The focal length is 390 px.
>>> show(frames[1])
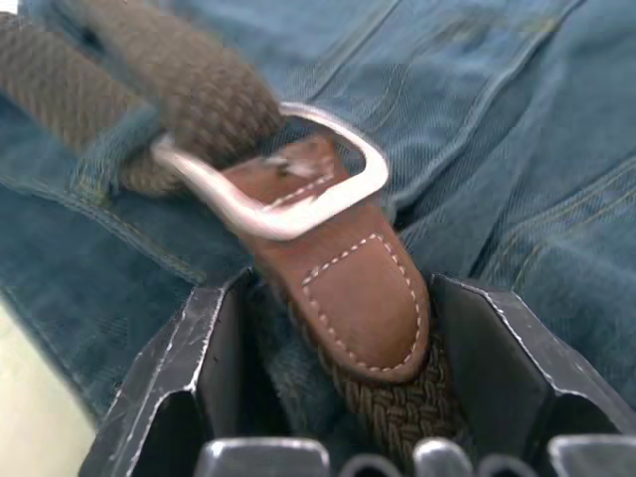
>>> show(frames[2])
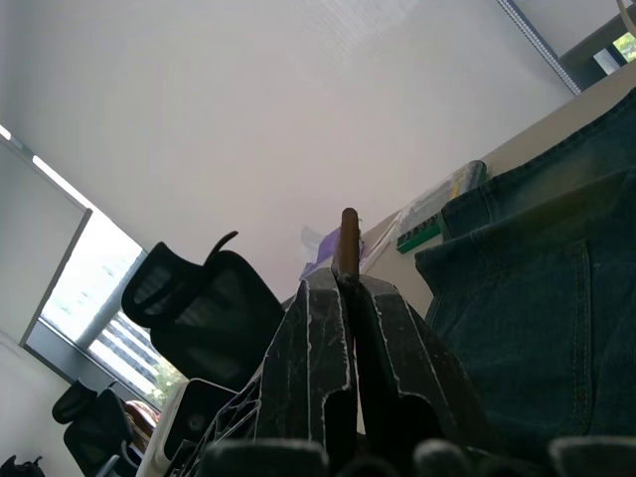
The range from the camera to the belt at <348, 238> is nine centimetres.
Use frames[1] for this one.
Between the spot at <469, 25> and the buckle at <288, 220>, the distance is thirteen centimetres.
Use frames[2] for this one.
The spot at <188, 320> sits one hundred thirteen centimetres from the camera.
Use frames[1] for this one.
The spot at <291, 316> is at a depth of eight centimetres.
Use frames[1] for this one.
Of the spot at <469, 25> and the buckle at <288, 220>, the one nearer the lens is the buckle at <288, 220>.
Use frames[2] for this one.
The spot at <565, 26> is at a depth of sixty-four centimetres.
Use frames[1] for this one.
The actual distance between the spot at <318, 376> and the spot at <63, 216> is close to nine centimetres.
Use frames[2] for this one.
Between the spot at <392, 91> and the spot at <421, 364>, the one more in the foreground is the spot at <421, 364>.
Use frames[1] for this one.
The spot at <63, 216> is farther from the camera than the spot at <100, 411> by three centimetres.
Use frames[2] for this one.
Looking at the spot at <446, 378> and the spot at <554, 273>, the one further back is the spot at <554, 273>.
